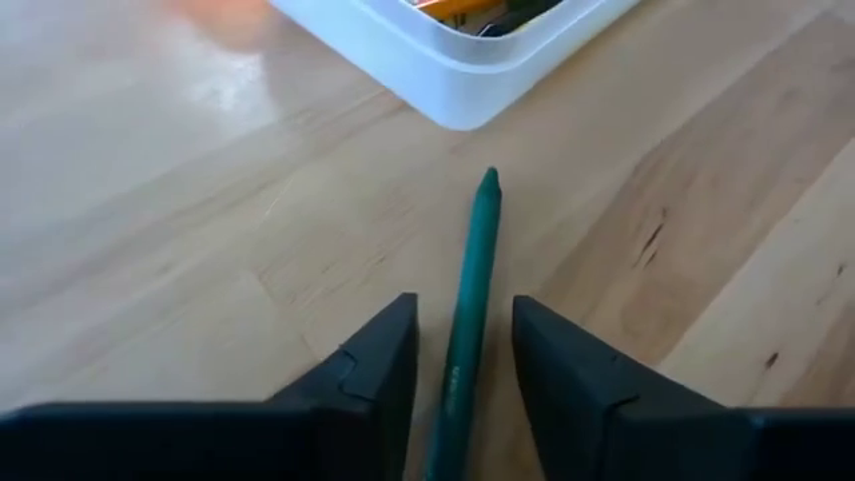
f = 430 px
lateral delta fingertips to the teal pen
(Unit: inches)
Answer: 0.3 inches left
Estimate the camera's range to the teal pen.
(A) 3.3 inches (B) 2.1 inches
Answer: (A)
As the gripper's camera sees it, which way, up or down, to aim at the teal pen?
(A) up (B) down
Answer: (B)
